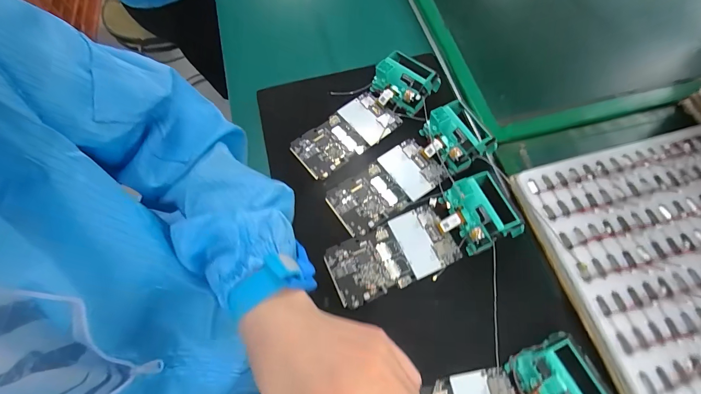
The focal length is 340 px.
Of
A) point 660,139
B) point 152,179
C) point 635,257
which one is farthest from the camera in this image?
point 660,139

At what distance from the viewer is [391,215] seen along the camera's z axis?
0.378m

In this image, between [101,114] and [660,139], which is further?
[660,139]

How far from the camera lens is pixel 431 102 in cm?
45.2

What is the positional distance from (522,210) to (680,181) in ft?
0.513

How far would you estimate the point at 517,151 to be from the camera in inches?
15.66

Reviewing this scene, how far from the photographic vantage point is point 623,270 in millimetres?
311

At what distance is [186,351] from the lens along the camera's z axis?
0.987 feet

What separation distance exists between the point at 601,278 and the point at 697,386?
0.097m

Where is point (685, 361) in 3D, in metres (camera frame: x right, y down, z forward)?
(0.271, 0.133, 0.278)

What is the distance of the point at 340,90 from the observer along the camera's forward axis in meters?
0.456

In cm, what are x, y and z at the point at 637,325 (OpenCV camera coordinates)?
(24.4, 10.9, 29.2)

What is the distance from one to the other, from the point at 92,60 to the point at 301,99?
0.247 m

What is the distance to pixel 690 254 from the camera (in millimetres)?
313

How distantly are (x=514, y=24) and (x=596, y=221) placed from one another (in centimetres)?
55.6

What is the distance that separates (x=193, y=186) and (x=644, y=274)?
0.398 metres

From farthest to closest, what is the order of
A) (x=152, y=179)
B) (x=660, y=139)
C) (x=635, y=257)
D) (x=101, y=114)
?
(x=660, y=139)
(x=635, y=257)
(x=152, y=179)
(x=101, y=114)

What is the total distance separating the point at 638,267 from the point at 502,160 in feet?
0.534

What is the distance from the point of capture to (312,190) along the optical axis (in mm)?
398

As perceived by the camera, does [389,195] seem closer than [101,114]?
No

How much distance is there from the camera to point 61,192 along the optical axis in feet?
0.599

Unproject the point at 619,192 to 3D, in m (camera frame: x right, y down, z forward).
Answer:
(0.269, -0.004, 0.343)

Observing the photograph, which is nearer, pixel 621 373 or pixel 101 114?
pixel 101 114
